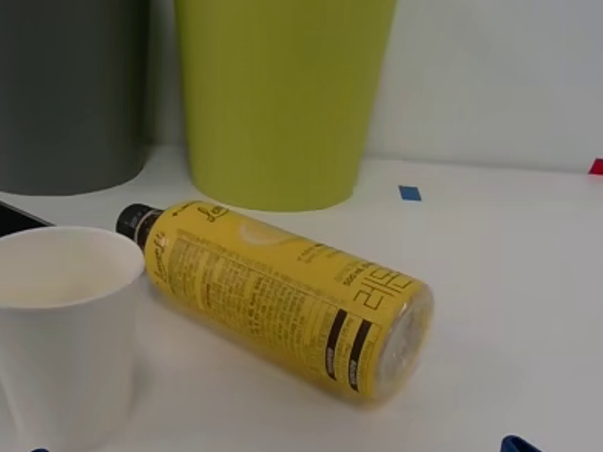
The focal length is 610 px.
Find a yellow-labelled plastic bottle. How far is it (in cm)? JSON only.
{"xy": [333, 320], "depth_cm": 28.9}
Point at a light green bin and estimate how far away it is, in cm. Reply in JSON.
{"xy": [282, 42], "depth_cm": 44.5}
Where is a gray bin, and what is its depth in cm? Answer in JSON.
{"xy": [40, 31], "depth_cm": 45.0}
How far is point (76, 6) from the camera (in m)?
0.449
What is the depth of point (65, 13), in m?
0.448
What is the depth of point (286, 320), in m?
0.304
